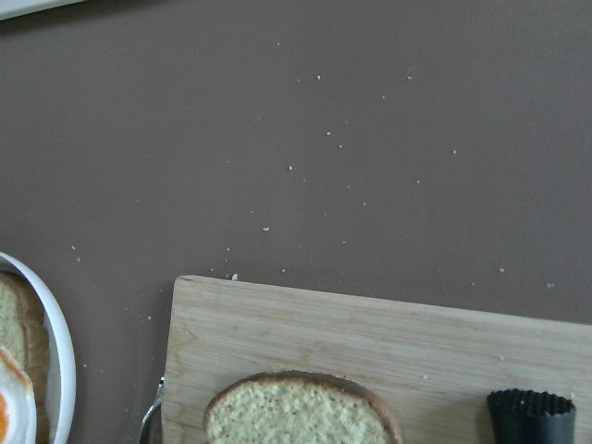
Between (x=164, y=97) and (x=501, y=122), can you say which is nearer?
(x=501, y=122)

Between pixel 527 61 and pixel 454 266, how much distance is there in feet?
0.38

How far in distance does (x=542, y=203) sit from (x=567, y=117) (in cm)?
4.5

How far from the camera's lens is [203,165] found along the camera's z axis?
11.32 inches

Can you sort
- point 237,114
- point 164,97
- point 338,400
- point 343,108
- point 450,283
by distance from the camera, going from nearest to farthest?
point 338,400 < point 450,283 < point 343,108 < point 237,114 < point 164,97

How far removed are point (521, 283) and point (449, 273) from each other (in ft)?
0.11

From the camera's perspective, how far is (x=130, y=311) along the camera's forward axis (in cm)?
29.6

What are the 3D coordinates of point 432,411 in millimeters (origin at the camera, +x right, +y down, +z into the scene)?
(65, 92, 205)

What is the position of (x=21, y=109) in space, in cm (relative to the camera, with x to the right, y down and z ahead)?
(-23.0, -9.3, 35.6)

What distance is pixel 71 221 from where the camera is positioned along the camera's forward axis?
0.32m

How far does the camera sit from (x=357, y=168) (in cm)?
25.0

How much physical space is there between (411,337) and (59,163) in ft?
0.95

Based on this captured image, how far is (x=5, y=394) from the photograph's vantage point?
0.950ft

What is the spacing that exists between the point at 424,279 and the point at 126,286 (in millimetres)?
201

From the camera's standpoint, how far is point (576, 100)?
8.43 inches

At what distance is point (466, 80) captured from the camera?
234 mm

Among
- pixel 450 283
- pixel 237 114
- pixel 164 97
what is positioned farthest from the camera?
pixel 164 97

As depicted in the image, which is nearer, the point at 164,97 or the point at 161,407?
the point at 161,407

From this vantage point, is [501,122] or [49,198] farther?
[49,198]

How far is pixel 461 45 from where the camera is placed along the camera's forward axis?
237mm

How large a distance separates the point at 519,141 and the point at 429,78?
2.36 inches

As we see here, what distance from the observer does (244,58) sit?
11.23 inches

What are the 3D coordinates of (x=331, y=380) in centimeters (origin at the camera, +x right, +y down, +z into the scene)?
(1.7, 7.9, 21.1)
